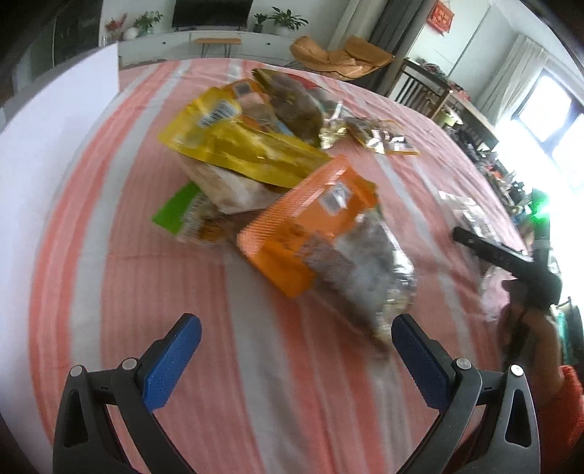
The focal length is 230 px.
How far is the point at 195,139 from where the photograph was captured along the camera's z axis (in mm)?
130

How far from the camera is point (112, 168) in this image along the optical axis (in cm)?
14.6

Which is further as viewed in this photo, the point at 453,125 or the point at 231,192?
the point at 453,125

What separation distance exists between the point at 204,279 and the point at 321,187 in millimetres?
93

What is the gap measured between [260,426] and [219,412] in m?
0.023

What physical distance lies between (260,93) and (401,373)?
0.296 metres

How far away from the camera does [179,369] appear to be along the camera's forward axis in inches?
3.05

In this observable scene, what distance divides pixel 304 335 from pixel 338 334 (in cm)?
2.3

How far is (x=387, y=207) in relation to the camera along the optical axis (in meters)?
0.219

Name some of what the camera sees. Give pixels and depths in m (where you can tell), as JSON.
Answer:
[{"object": "yellow bag", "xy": [233, 149], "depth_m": 0.138}, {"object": "orange-topped bag", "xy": [328, 237], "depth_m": 0.133}, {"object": "white board", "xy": [47, 145]}, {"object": "green-edged packet", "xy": [179, 213], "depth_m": 0.126}]

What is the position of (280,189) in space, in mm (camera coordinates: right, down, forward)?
(-9, -40, 147)

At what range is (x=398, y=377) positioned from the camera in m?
0.129

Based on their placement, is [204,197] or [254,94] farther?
[254,94]

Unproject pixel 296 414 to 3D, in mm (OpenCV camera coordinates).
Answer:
(1, 93, 103)

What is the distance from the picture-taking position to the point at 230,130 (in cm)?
13.4

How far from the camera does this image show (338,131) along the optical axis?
0.758ft

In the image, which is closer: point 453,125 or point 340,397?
point 340,397

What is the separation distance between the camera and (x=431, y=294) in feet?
0.584
